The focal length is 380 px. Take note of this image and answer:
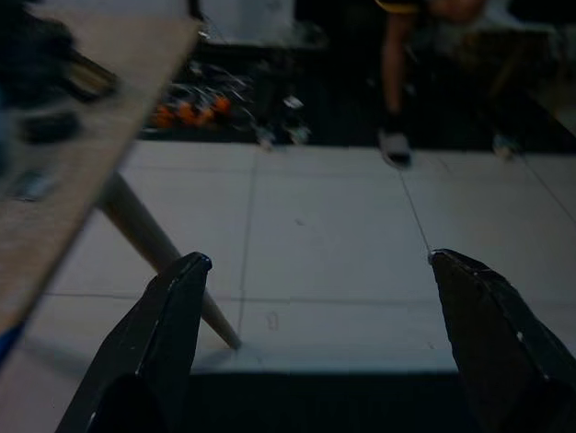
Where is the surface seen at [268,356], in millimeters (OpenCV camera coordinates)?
(-48, 344, 929)

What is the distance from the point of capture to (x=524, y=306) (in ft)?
0.254

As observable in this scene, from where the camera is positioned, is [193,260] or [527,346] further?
[193,260]

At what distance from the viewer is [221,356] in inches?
36.36

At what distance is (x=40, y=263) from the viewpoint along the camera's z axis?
198 millimetres

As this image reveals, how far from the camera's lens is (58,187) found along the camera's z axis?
0.770 ft

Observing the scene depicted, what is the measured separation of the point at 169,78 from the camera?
0.343 metres

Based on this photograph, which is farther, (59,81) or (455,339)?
(59,81)

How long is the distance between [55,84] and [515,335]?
0.348 metres

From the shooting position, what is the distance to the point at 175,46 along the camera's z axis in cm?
38.9

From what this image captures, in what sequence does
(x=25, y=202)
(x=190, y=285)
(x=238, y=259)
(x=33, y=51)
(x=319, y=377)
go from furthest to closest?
(x=238, y=259) → (x=319, y=377) → (x=33, y=51) → (x=25, y=202) → (x=190, y=285)

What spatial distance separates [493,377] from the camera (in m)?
0.076

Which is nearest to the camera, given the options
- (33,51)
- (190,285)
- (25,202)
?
(190,285)

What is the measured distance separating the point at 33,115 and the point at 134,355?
27.9cm

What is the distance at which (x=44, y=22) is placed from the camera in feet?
0.984

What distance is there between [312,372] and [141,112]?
0.775m

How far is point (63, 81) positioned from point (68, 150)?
0.083 meters

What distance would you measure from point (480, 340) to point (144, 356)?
2.69 inches

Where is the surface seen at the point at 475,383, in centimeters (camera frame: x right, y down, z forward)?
(4.1, 3.6, 8.2)

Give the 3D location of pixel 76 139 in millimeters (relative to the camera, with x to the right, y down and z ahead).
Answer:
(-148, -54, 266)

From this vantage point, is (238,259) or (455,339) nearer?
(455,339)

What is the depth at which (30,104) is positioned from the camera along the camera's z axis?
286 millimetres

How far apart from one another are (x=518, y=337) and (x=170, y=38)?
1.410 ft
